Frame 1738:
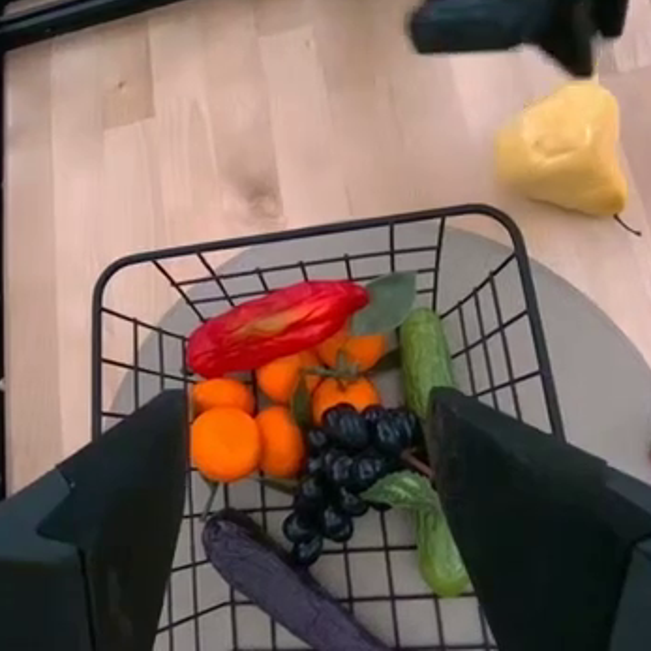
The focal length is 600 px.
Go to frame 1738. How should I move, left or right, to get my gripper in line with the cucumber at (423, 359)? right
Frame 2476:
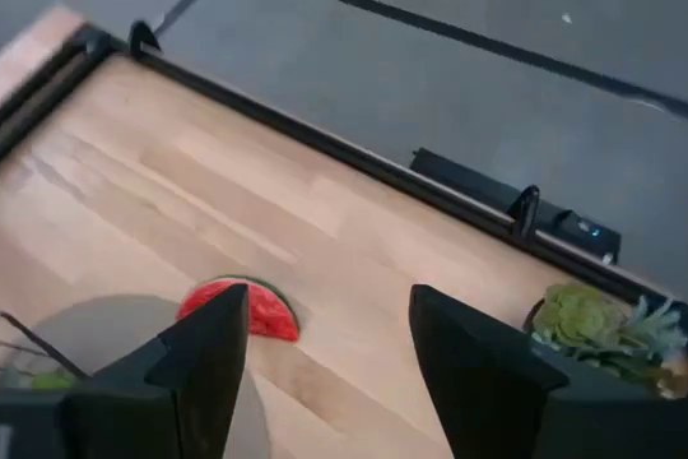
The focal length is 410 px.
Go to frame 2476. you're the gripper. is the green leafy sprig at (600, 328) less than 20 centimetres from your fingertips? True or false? false
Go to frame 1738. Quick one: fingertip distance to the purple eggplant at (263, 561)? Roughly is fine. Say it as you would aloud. twenty-nine centimetres
